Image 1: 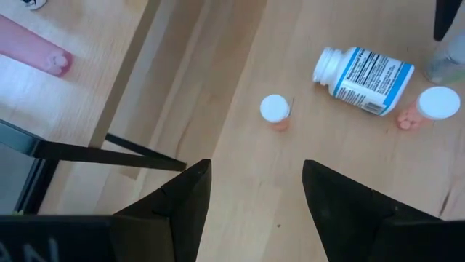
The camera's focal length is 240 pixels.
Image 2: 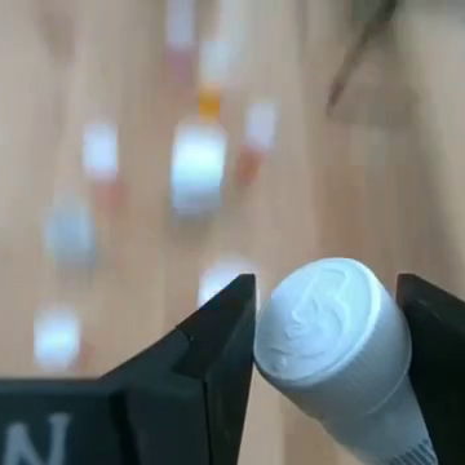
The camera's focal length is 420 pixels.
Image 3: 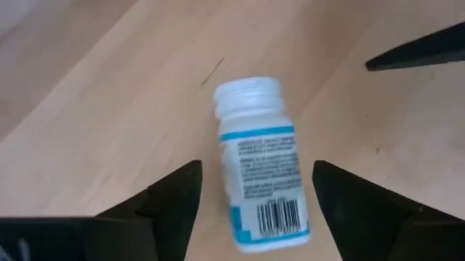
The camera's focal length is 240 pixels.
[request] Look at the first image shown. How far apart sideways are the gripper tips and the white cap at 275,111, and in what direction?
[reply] 1.1in right
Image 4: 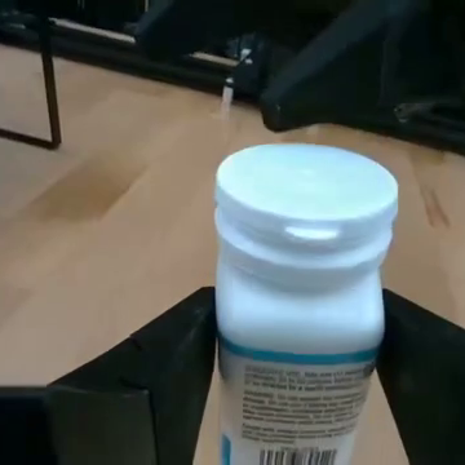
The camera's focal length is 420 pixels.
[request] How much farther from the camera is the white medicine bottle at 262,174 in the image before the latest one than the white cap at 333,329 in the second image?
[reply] 0.9in
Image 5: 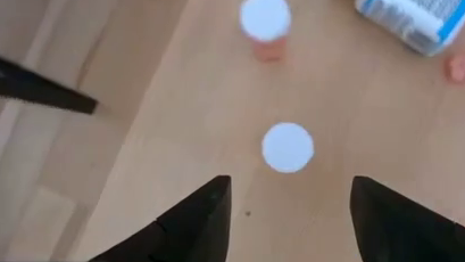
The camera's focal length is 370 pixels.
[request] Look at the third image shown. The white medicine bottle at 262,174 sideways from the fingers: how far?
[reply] 0.1in right
